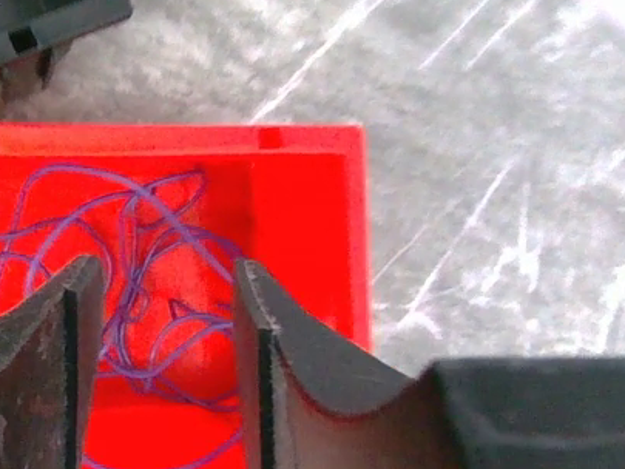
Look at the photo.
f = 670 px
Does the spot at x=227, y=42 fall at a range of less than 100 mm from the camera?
no

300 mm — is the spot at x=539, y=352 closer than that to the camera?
no

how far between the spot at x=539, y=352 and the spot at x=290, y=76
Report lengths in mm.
around 192 mm

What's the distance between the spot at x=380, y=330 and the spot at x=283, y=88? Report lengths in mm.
around 122 mm

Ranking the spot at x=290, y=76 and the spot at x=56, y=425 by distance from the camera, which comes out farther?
the spot at x=290, y=76

